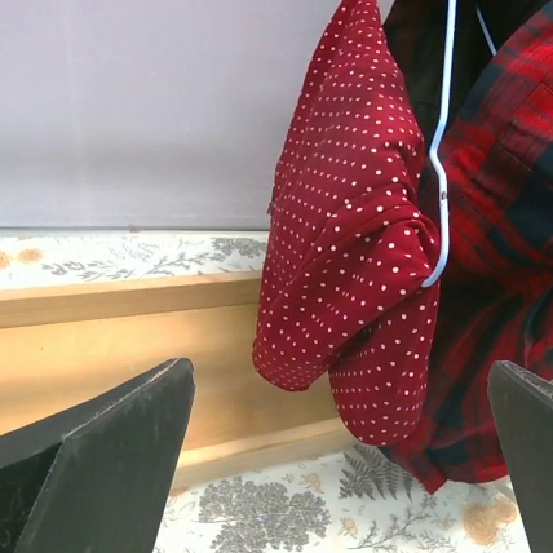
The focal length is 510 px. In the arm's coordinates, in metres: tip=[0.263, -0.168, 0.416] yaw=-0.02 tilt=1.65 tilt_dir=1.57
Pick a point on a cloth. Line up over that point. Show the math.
Cloth: pixel (345, 309)
Where the gripper would land: below the picture
Gap right in the picture ≈ 0.033 m
Gap up in the picture ≈ 0.124 m
Picture right, in the arm's axes = (cos(yaw), sin(yaw)) = (cos(-0.02), sin(-0.02)) = (1.000, -0.020)
Picture up, in the arm's axes = (-sin(yaw), cos(yaw)) = (0.020, 1.000)
Move = gap right × picture right + gap up × picture up = 0.033 × (1.000, -0.020) + 0.124 × (0.020, 1.000) = (0.035, 0.123) m
New position = tip + move = (0.263, -0.168) + (0.035, 0.123) = (0.298, -0.045) m
Length of the move = √(0.035² + 0.123²) = 0.128 m
Lined up to begin with (within 0.02 m)? 0.128 ≥ 0.02, so no
